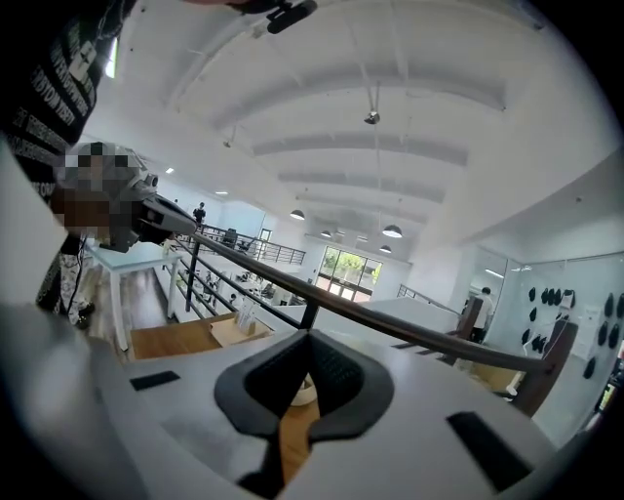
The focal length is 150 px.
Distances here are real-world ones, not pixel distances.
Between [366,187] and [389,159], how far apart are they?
1316 millimetres

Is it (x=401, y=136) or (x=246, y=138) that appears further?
(x=246, y=138)

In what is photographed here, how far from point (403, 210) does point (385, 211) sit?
655 millimetres

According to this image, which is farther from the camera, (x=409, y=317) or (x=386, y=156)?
(x=386, y=156)

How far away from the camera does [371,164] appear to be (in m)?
3.346

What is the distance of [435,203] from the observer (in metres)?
3.525

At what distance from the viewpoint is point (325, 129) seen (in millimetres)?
2681

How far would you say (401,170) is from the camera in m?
3.097

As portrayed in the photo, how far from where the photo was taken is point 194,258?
4.517 feet

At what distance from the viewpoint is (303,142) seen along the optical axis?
3272mm

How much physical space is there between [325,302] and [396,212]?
5466mm

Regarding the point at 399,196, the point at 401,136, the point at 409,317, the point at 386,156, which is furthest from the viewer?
the point at 399,196

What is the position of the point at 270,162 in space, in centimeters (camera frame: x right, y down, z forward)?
(-143.1, -305.0, 452.6)

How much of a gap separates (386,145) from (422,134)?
78.0 centimetres

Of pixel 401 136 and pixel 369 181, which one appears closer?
pixel 401 136

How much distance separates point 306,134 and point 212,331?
13.086 ft

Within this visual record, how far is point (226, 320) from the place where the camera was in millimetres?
574

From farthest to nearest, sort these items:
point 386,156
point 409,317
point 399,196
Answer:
1. point 399,196
2. point 386,156
3. point 409,317

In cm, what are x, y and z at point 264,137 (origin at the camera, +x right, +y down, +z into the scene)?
(-129.0, -310.2, 331.9)

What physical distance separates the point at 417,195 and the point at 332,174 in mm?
2683

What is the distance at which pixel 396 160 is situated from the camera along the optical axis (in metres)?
2.822

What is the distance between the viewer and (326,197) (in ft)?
18.805

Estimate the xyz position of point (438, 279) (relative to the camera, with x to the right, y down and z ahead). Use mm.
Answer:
(2989, 677, 2833)
